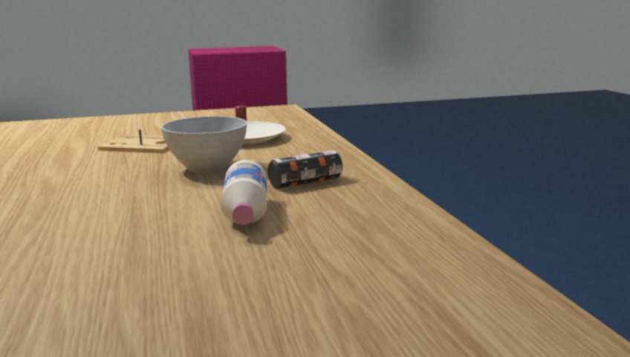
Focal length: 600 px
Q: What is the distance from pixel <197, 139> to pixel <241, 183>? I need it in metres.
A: 0.260 m
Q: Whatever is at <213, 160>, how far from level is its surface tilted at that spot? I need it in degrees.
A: 56°
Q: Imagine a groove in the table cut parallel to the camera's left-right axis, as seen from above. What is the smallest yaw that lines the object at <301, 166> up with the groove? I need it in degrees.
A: 29°
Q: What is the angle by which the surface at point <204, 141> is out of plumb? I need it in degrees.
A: 11°
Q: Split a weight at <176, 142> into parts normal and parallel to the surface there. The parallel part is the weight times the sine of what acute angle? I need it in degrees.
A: 76°
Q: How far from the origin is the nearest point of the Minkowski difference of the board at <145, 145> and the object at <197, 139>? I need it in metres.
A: 0.115 m
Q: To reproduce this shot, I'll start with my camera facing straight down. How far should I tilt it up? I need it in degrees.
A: 73°
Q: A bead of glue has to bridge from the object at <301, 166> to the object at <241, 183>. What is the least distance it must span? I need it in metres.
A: 0.041 m
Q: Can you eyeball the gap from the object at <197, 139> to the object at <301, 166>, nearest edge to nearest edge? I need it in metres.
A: 0.100 m
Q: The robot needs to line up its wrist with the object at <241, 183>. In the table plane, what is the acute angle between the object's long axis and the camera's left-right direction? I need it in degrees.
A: 85°
